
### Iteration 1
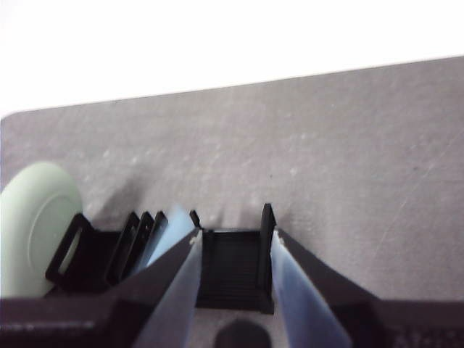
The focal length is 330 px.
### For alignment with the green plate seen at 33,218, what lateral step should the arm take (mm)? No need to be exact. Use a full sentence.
Measured sideways from the fingers, the position of the green plate seen at 33,218 is 252 millimeters left.

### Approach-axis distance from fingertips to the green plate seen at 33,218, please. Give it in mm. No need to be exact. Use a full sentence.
Looking down the gripper's axis, the fingertips are behind the green plate seen at 33,218 by 243 millimeters.

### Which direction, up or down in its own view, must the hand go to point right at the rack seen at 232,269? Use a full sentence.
As shown by the wrist cam, the gripper reaches the rack seen at 232,269 in aim by moving down.

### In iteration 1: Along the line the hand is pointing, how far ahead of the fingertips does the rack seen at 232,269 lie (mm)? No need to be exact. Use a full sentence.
Along the tool axis, the rack seen at 232,269 sits beyond the tool tip by 269 millimeters.


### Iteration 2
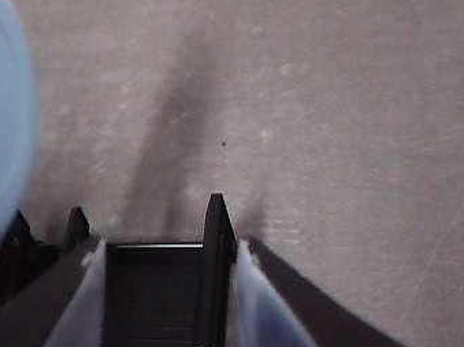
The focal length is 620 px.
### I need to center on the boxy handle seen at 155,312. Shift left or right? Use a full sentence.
The boxy handle seen at 155,312 is positioned to the gripper's left.

